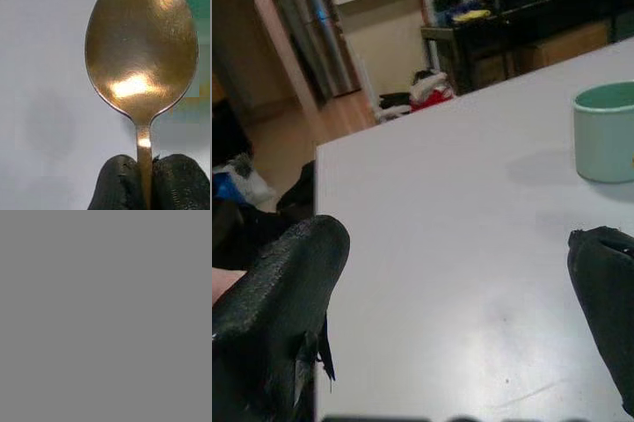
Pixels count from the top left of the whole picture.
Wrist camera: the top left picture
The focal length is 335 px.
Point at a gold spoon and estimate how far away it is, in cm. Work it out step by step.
Location: (141, 38)
Opposite edges: (86, 68), (181, 98)
Span in the image = √((181 − 86)² + (98 − 68)²) = 100 px
Actual span ≈ 3.6 cm
Distance = focal length × actual span / span in the image = 335 × 3.6 / 100 = 12.1 cm
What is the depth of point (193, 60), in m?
0.12
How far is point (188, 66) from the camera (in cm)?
11.9
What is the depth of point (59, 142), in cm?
25.4
